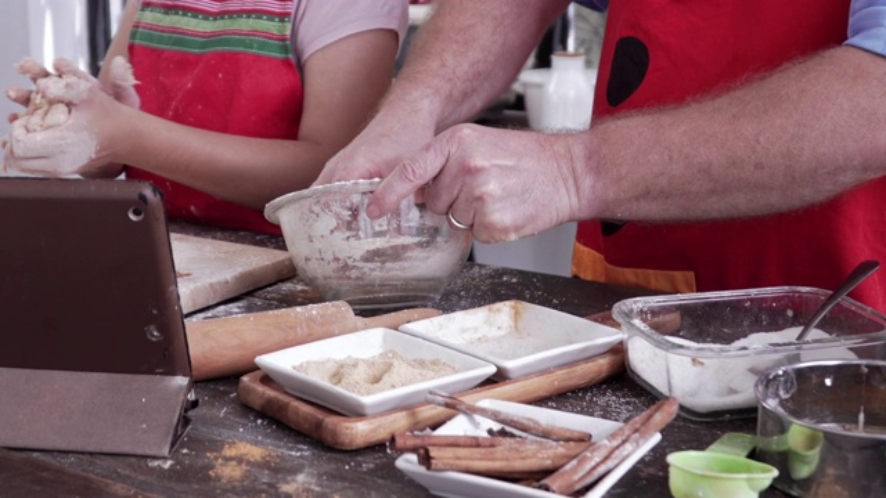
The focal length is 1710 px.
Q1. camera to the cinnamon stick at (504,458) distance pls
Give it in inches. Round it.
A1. 38 inches

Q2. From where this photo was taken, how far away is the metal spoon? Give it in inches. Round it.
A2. 46 inches

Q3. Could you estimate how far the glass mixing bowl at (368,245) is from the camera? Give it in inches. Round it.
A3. 52 inches

